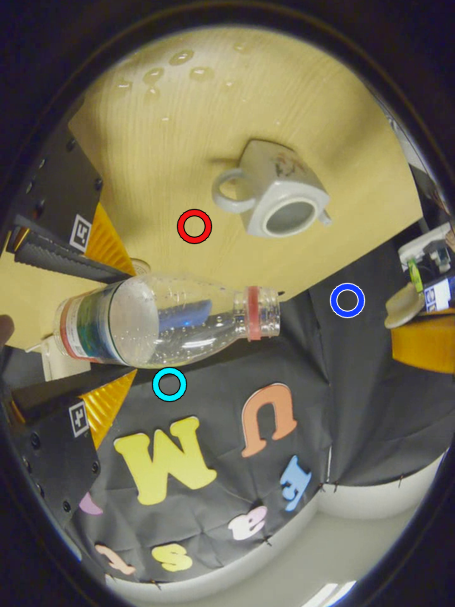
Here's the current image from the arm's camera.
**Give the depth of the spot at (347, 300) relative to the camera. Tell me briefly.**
Close to 34.1 inches.

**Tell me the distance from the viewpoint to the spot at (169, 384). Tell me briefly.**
Estimated at 24.0 inches.

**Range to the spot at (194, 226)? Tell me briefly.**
Roughly 10.7 inches from the viewpoint.

